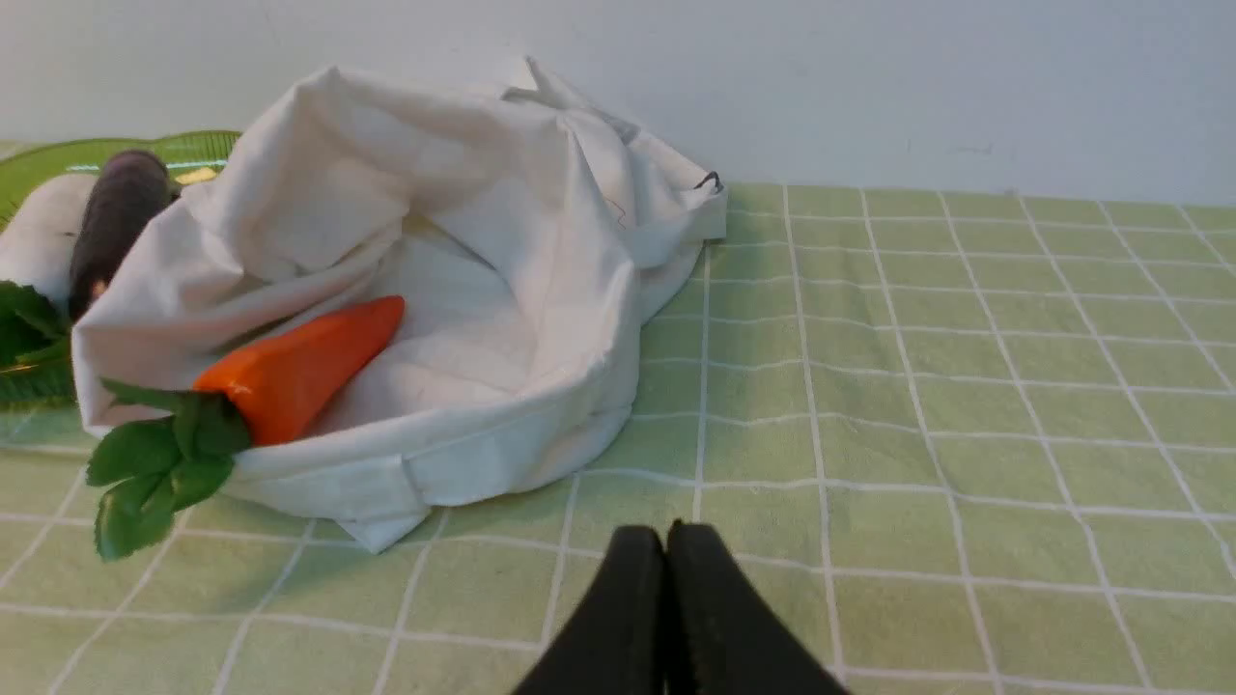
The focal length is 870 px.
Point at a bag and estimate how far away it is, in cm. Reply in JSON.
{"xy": [504, 208], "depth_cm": 39.5}
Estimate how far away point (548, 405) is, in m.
0.292
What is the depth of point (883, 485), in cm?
32.9
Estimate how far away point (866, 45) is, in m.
0.483
